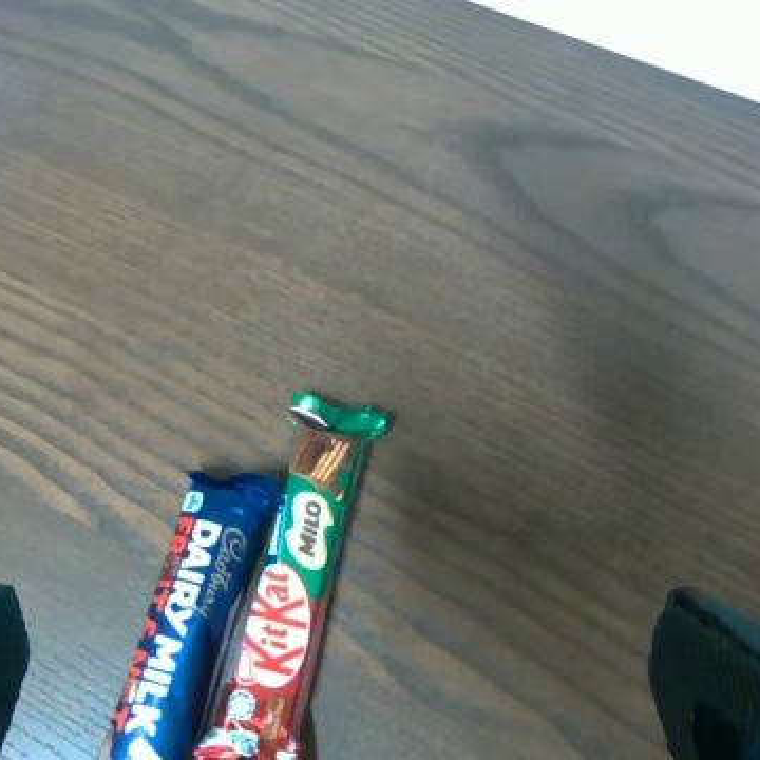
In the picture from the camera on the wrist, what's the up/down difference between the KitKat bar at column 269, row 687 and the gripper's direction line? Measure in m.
down 0.12 m
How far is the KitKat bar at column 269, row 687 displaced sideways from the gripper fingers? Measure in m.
left 0.02 m
